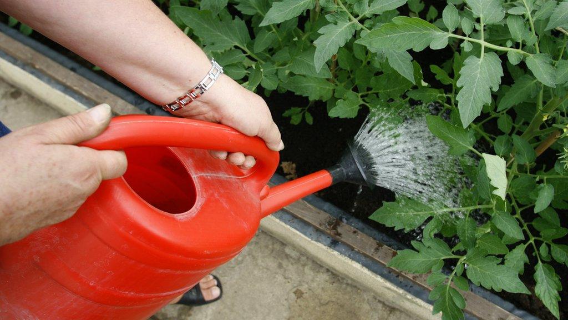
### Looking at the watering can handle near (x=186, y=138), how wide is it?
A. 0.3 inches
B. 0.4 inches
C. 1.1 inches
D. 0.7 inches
C. 1.1 inches

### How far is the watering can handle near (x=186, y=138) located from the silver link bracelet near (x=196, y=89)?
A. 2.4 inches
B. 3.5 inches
B. 3.5 inches

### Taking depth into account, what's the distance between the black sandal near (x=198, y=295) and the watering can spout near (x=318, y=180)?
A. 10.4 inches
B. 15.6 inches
B. 15.6 inches

